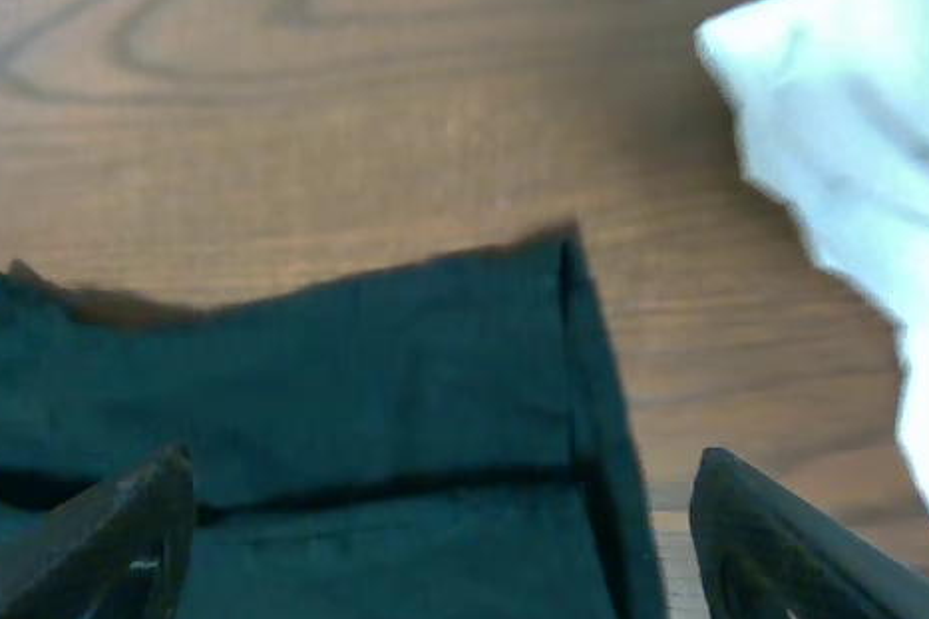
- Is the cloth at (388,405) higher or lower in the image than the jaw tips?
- Higher
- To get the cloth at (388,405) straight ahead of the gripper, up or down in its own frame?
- Down
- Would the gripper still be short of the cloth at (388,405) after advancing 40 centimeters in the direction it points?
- No
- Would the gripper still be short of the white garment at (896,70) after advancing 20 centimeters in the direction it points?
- No
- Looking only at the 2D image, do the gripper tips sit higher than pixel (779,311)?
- No
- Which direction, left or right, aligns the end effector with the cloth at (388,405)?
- Left
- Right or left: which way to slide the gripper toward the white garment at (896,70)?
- Right
